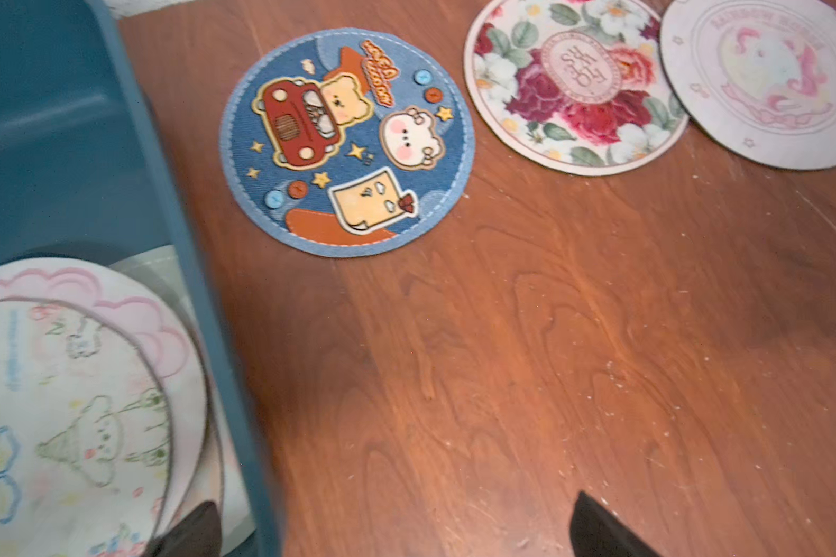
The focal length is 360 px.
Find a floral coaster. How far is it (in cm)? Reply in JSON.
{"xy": [573, 75], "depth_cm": 28.1}
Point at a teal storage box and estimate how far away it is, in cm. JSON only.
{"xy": [9, 119], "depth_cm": 24.5}
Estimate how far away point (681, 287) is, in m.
0.24
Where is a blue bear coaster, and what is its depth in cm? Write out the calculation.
Pixel: (346, 140)
Endpoints: (223, 166), (469, 120)
Size in the image = √((469 − 223)² + (166 − 120)²) = 250 px
True size ≈ 18.3 cm
Depth = focal length × true size / size in the image = 360 × 18.3 / 250 = 26.4 cm
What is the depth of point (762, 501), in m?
0.21
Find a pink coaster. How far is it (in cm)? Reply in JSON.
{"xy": [773, 75], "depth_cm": 28.3}
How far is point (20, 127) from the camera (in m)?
0.25
